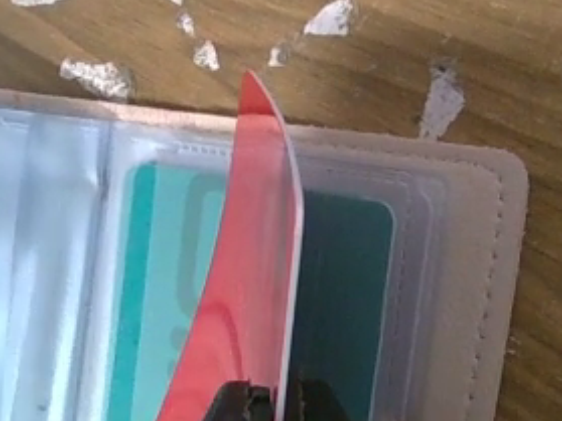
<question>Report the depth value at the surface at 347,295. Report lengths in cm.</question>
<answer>It's about 12.3 cm away.</answer>
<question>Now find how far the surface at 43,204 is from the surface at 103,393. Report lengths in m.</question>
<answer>I'd say 0.036 m.</answer>
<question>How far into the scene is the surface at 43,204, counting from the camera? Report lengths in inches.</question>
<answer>Approximately 5.7 in.</answer>
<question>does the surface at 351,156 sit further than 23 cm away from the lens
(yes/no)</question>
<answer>no</answer>
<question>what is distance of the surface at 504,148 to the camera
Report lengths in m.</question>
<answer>Roughly 0.118 m from the viewpoint.</answer>
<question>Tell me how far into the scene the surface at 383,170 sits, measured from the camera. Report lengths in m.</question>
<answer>0.124 m from the camera.</answer>
